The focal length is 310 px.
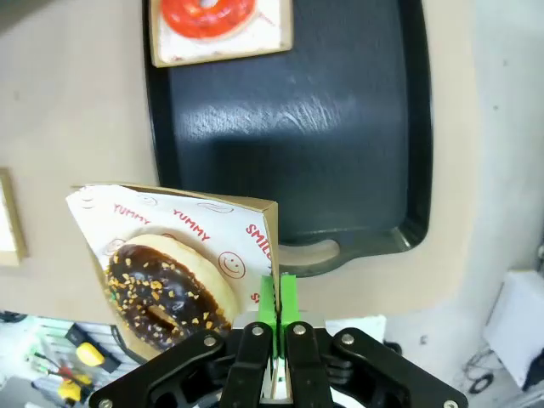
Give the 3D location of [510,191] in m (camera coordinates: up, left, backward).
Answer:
(0.095, -1.180, -1.204)

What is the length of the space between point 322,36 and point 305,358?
29.5 centimetres

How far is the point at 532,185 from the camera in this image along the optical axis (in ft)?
3.912

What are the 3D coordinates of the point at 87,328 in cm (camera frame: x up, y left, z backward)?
(-27.4, 43.2, -59.1)

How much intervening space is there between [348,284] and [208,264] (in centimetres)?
26.3

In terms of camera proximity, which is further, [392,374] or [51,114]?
[51,114]

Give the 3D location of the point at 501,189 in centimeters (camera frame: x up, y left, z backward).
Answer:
(10.2, -111.4, -120.3)

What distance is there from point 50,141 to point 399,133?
0.421 m

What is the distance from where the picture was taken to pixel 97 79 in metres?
0.293

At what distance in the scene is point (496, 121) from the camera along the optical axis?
1.093m

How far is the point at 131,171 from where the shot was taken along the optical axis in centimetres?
32.8

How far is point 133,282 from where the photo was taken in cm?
15.0

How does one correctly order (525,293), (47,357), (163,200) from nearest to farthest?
(163,200) < (47,357) < (525,293)

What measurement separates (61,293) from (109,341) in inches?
10.94

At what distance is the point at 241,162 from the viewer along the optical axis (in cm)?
31.8

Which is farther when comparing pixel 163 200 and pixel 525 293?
pixel 525 293

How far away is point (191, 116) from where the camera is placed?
303 mm

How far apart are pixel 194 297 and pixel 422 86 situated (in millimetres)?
287

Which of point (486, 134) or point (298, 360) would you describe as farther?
point (486, 134)

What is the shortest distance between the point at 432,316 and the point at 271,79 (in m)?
1.612

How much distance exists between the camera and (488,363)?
5.327 ft

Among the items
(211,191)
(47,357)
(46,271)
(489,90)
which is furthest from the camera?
(489,90)

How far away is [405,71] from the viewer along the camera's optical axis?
11.18 inches
